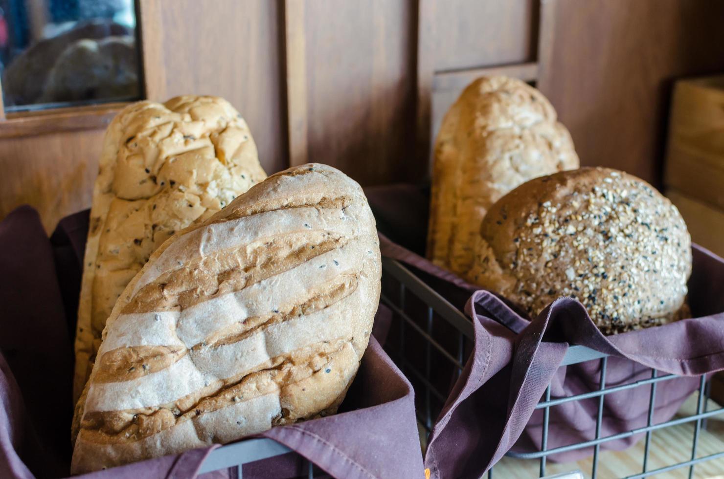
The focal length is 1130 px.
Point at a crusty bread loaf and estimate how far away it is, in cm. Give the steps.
Position in the image: (237, 322)
Edge pixels: (72, 469), (368, 207)
Size in pixels = sqrt((368 - 72)**2 + (469 - 207)**2) = 395 px
Physical size ~ 25.0 cm
Distance = focal length * physical size / size in pixels = 1130 * 25.0 / 395 = 71.5 cm
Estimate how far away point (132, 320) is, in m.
0.708
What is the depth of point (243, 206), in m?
0.730
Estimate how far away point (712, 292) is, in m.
0.919
